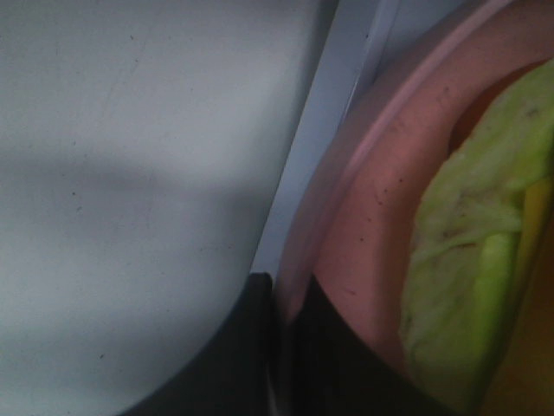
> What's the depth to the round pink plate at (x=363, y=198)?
Approx. 12 cm
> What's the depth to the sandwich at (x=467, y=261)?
Approx. 12 cm
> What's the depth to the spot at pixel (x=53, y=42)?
Approx. 15 cm
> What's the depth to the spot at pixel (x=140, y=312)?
Approx. 19 cm
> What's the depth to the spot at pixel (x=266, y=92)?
Approx. 19 cm
